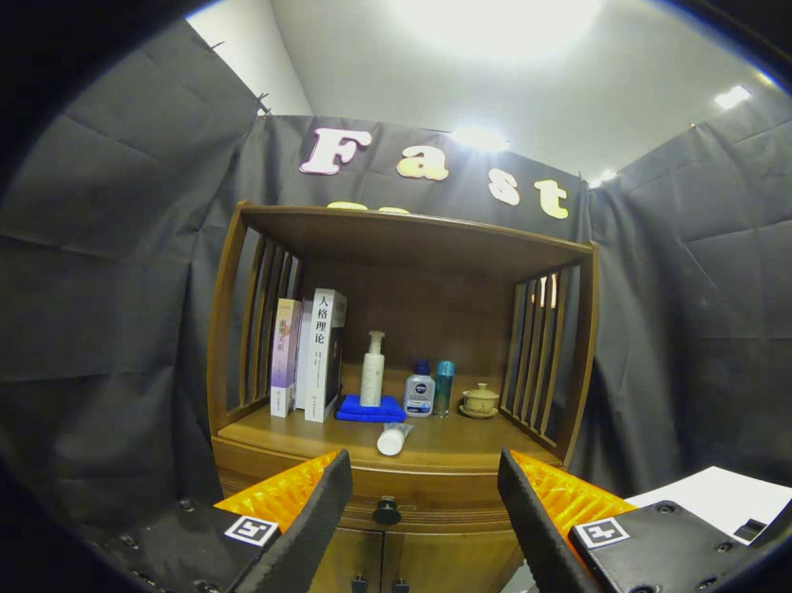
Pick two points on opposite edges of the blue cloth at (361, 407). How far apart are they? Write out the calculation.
True size: about 12.1 cm
Opposite edges: (338, 407), (402, 409)
Apparent size = sqrt((402 - 338)^2 + (409 - 407)^2) = 64 px
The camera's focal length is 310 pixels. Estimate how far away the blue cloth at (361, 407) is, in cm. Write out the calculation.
Depth = focal length * true size / apparent size = 310 * 12.1 / 64 = 58.6 cm
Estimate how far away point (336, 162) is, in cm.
113.4
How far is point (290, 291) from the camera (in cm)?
65.4
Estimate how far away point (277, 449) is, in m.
0.361
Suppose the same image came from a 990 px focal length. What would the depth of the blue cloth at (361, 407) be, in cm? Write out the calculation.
Depth = focal length * true size / apparent size = 990 * 12.1 / 64 = 187.2 cm
